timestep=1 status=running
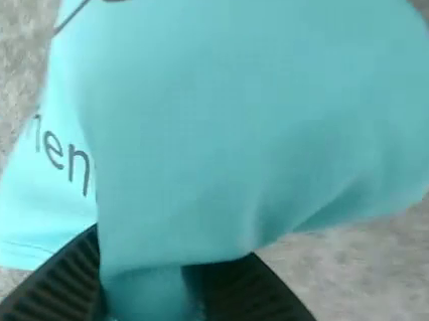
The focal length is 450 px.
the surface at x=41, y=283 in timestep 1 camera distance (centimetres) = 9.6
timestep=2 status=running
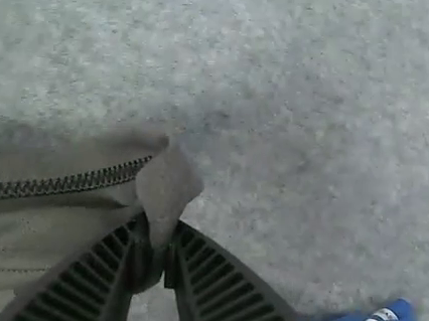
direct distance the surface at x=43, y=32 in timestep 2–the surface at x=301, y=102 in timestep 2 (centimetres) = 19.2
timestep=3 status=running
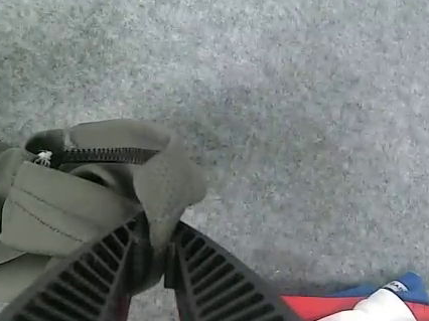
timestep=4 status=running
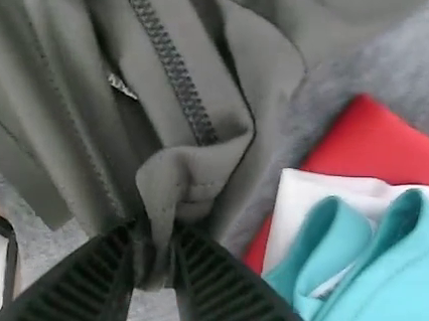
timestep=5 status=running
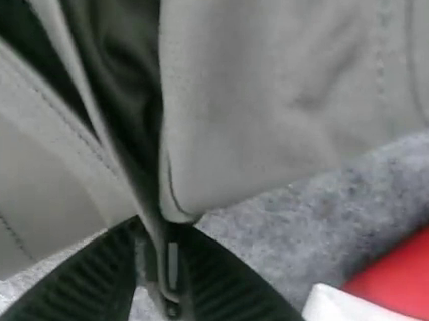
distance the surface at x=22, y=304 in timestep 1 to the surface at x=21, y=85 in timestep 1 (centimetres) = 14.0
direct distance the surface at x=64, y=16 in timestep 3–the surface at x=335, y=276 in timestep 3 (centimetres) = 27.3
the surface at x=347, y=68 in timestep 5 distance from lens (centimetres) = 10.6
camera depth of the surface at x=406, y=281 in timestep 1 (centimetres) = 19.1
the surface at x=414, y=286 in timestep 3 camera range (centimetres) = 35.3
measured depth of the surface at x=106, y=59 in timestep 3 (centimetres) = 31.0
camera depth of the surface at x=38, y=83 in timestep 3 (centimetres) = 29.5
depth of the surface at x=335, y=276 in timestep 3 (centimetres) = 35.3
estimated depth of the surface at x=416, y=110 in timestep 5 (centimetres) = 10.8
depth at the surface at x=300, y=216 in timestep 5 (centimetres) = 14.2
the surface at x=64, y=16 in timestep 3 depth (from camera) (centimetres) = 30.3
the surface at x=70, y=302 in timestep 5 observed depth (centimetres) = 9.4
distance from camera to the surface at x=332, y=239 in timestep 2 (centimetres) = 34.8
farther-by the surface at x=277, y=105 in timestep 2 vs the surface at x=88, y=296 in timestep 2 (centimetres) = 24.5
